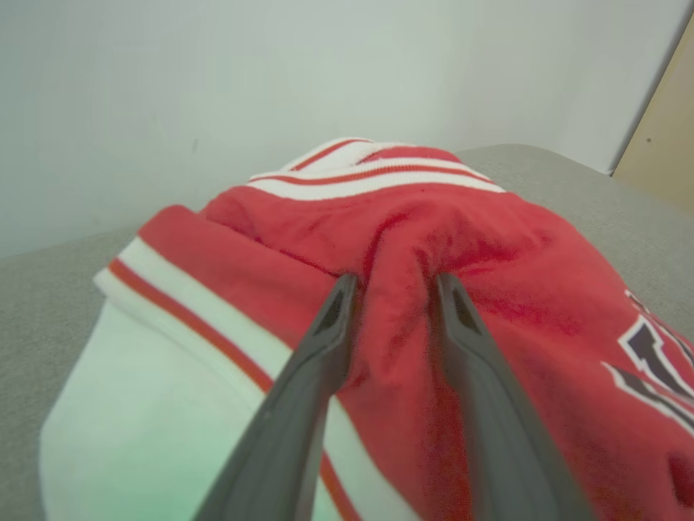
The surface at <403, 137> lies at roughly 57 cm from the camera.
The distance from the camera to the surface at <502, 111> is 66 cm.
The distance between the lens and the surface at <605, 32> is 70 cm.
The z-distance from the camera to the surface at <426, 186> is 12 cm.
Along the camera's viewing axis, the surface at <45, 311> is 20 cm out.
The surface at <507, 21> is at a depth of 56 cm.
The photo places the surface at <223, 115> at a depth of 43 cm.
